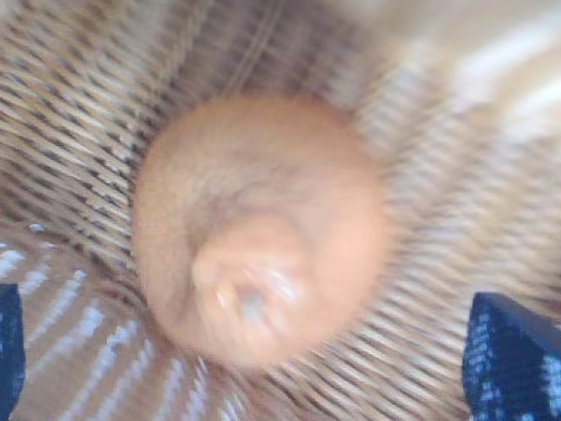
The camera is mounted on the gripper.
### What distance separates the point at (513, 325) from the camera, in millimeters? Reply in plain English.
The range from the camera to the point at (513, 325) is 107 millimeters.

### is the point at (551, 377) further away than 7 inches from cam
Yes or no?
no

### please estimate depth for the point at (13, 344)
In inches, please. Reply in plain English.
The distance from the camera to the point at (13, 344) is 4.5 inches.

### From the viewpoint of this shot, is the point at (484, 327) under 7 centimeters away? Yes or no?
no

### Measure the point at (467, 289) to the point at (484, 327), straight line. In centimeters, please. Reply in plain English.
The point at (484, 327) lies at a distance from the point at (467, 289) of about 10.4 centimeters.

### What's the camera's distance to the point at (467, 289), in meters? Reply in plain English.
Along the camera's viewing axis, the point at (467, 289) is 0.217 meters out.

